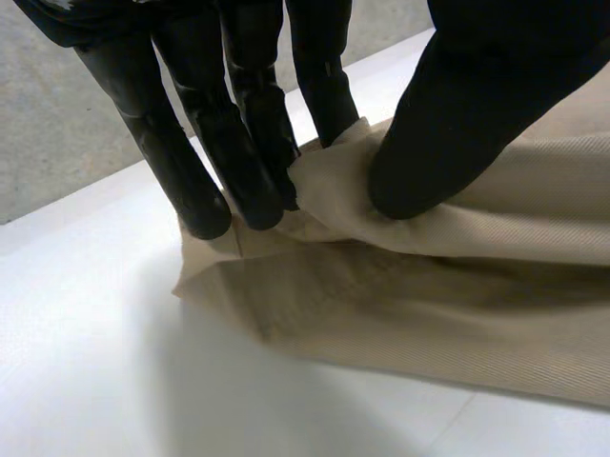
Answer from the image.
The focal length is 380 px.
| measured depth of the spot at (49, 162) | 0.479 m. |
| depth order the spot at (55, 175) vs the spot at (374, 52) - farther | The spot at (374, 52). |
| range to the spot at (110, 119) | 0.508 m. |
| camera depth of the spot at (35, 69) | 0.449 m. |
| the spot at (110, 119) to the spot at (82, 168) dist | 0.077 m. |
